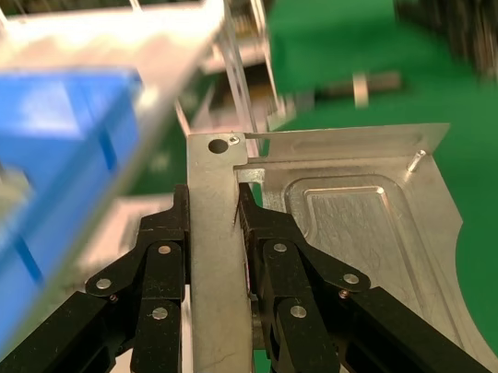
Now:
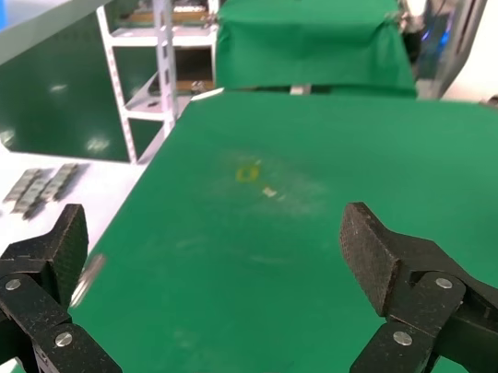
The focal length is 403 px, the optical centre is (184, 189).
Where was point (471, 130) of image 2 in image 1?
out of view
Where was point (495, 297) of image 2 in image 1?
on the gripper
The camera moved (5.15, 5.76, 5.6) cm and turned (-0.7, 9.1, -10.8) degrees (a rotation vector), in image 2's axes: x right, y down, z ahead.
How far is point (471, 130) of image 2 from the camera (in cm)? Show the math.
In image 1: out of view, so can't triangulate
Depth by eye ≈ 65.5 cm
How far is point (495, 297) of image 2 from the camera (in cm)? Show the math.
In image 1: it moves with the camera, so can't triangulate
Depth by eye ≈ 10.0 cm
